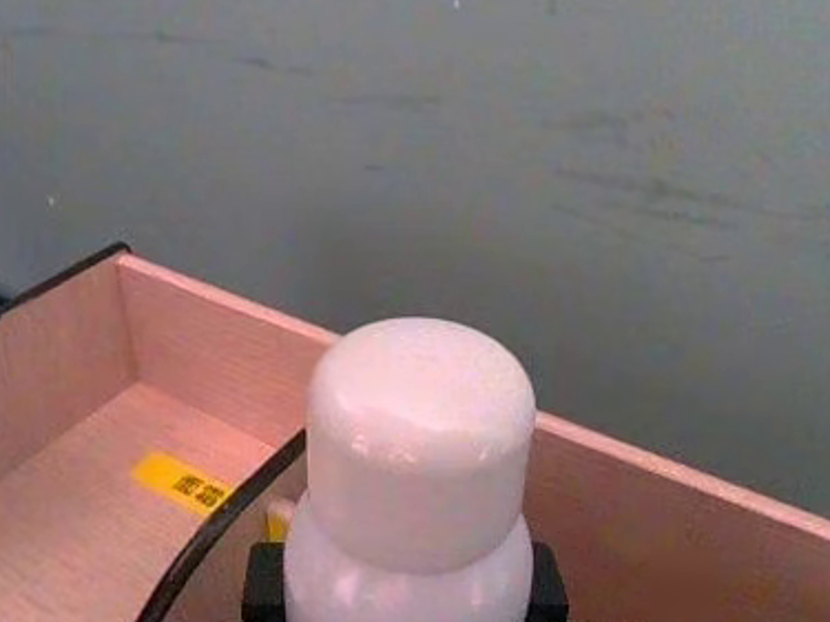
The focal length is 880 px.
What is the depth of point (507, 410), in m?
0.12
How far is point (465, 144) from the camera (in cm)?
31.1
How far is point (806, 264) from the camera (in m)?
0.26
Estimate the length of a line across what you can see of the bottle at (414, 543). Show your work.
Real size: about 3.9 cm
Opposite edges: (286, 540), (530, 546)
Size in pixels = sqrt((530 - 286)^2 + (546 - 540)^2) = 244 px
